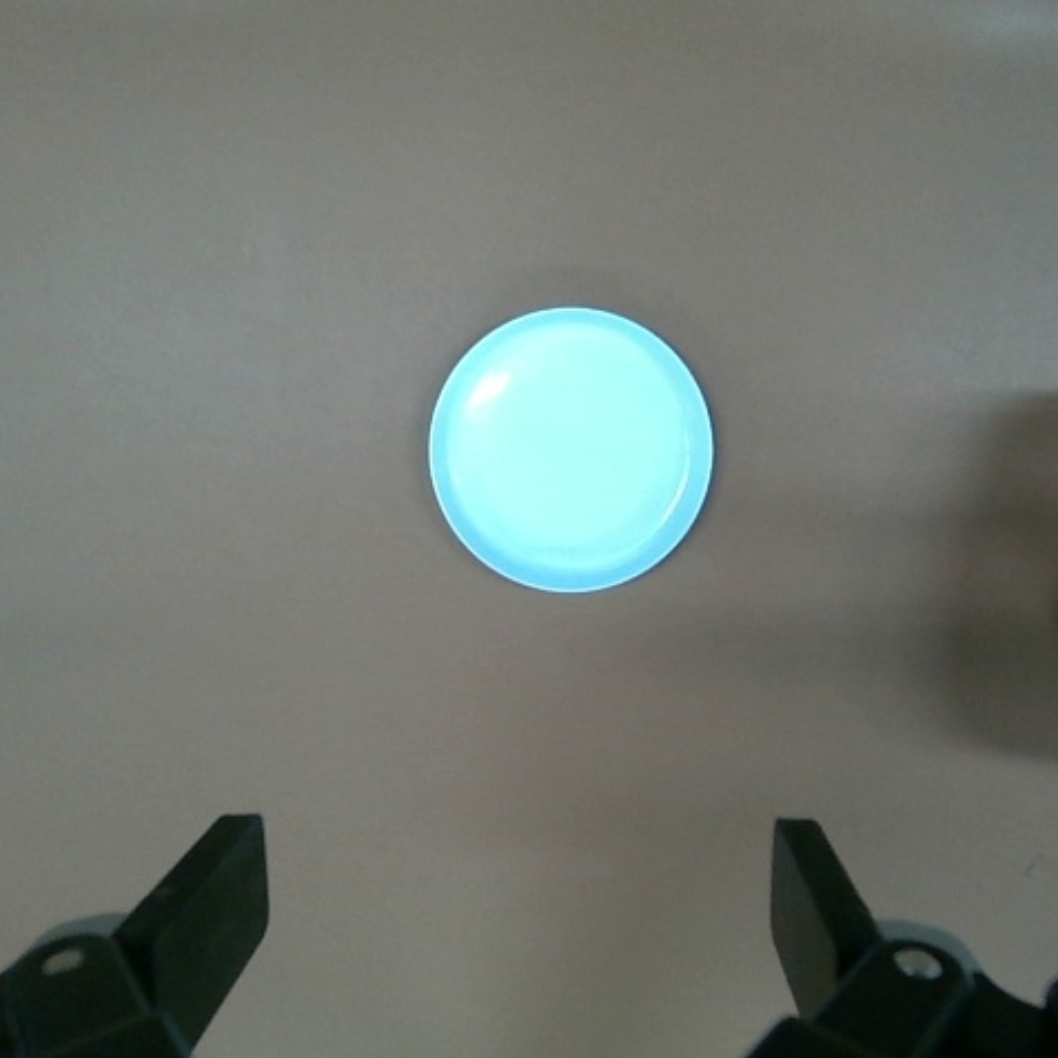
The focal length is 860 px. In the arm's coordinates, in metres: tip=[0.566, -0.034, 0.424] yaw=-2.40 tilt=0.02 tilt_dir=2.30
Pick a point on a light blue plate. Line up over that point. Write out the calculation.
Light blue plate: at (573, 433)
Where the gripper would land: (558, 569)
Gap right in the picture ≈ 0.012 m
Gap up in the picture ≈ 0.092 m
Picture right, in the arm's axes = (cos(yaw), sin(yaw)) = (cos(-2.40), sin(-2.40)) = (-0.737, -0.675)
Picture up, in the arm's axes = (-sin(yaw), cos(yaw)) = (0.675, -0.737)
Move = gap right · picture right + gap up · picture up = 0.012 · (-0.737, -0.675) + 0.092 · (0.675, -0.737) = (0.053, -0.076) m
Target = tip + move = (0.566, -0.034) + (0.053, -0.076) = (0.619, -0.110) m
Length of the move = √(0.053² + (-0.076)²) = 0.093 m
Lined up before the move (within 0.02 m)? 0.093 ≥ 0.02, so no
